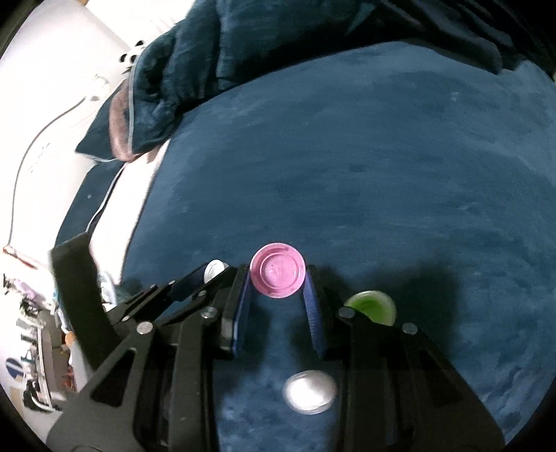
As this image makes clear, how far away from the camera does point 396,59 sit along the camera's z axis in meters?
0.250

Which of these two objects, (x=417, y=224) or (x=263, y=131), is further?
(x=263, y=131)

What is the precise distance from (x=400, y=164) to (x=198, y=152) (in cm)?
38.8

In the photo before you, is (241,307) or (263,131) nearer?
(241,307)

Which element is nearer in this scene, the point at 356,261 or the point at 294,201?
the point at 356,261

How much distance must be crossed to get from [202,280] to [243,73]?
0.506 meters

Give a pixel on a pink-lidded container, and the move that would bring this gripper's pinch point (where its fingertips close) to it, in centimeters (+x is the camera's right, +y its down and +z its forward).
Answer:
[278, 270], offset (0.1, -0.9, -1.1)

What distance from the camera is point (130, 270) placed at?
378 millimetres

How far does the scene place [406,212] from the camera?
0.166 m

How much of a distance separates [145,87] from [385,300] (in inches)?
30.44

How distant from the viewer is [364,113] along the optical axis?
0.784 feet

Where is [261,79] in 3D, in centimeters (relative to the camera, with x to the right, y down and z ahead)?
(-3.1, -35.0, 44.2)

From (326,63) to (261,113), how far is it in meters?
0.178

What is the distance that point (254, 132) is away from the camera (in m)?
0.344

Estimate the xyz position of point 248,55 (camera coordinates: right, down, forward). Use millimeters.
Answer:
(-60, -392, 391)

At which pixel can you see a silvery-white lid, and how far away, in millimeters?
(310, 392), 127 millimeters

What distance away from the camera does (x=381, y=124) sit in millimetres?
218

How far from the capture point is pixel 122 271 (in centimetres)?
39.9

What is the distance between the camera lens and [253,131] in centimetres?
34.6
